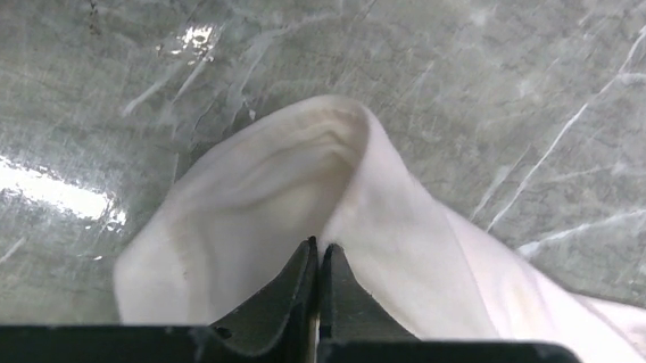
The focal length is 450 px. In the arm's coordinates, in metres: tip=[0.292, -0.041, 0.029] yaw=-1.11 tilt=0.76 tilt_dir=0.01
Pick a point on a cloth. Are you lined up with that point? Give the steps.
Cloth: pixel (315, 170)
Spot straight below the gripper: (308, 240)
Error right in the picture ≈ 0.003 m
Error up in the picture ≈ 0.025 m
Picture right, in the arm's axes = (cos(yaw), sin(yaw)) = (cos(-1.11), sin(-1.11)) = (0.445, -0.896)
Picture up, in the arm's axes = (-sin(yaw), cos(yaw)) = (0.896, 0.445)
Move = error right · picture right + error up · picture up = 0.003 · (0.445, -0.896) + 0.025 · (0.896, 0.445) = (0.024, 0.008) m
Target = tip + move = (0.292, -0.041) + (0.024, 0.008) = (0.316, -0.033) m
Distance to move = √(0.024² + 0.008²) = 0.025 m
Lined up (within 0.02 m)? 0.025 ≥ 0.02, so no
